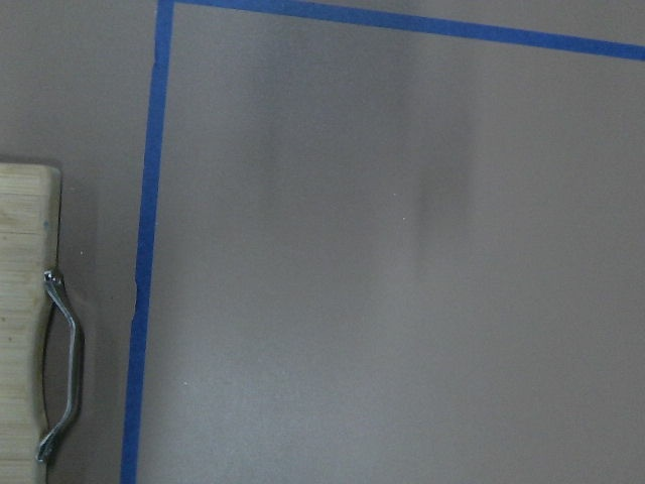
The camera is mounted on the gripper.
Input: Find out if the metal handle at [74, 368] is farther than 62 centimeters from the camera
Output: no
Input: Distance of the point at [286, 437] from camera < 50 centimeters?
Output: yes
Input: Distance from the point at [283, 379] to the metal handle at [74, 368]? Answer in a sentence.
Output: In the real scene, the metal handle at [74, 368] and the point at [283, 379] are separated by 13.3 centimeters, point to point.
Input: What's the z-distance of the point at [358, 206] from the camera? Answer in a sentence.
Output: The camera is separated from the point at [358, 206] by 31.3 centimeters.
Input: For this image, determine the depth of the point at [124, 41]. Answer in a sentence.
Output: The point at [124, 41] is at a depth of 29.5 centimeters.
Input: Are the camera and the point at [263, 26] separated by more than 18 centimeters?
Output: yes
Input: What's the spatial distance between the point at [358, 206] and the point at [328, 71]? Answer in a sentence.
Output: distance from the point at [358, 206] to the point at [328, 71] is roughly 9.2 centimeters
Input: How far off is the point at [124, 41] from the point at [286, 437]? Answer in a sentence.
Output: A straight line from the point at [286, 437] to the point at [124, 41] would be 27.7 centimeters long.
